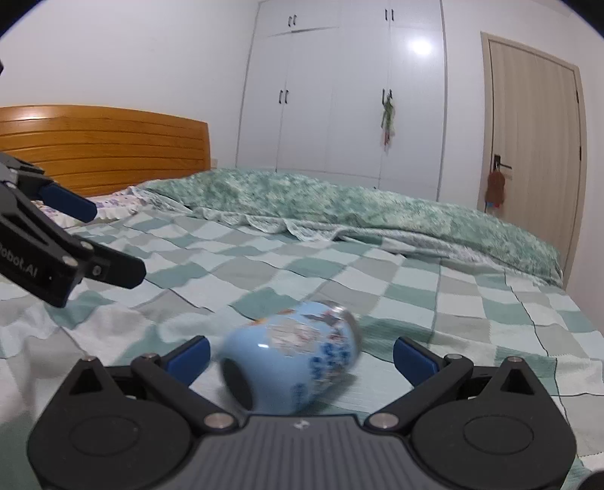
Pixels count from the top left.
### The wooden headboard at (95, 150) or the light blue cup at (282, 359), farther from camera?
Farther: the wooden headboard

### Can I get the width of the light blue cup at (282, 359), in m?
I'd estimate 0.077 meters.

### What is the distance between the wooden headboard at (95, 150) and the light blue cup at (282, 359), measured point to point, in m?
Roughly 1.607 meters.

